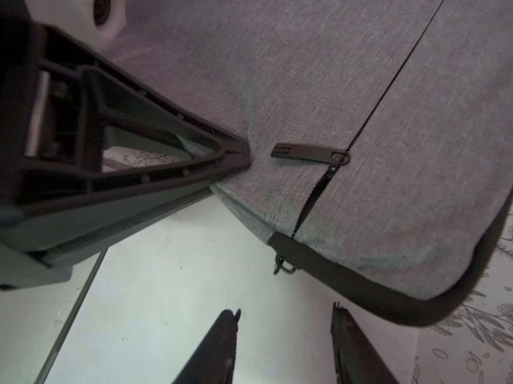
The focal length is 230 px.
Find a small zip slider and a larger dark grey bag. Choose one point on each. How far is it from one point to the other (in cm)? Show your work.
Small zip slider: at (292, 151), depth ≈ 10.7 cm
Larger dark grey bag: at (400, 80), depth ≈ 10.8 cm
Gap across the image ≈ 5.9 cm
Depth gap = 10.8 - 10.7 = 0.1 cm
Distance = √(gap across the image² + depth gap²) = √(5.9² + 0.1²) = 5.9 cm
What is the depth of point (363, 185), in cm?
9.4
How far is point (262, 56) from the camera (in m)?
0.131
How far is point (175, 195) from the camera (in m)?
0.091
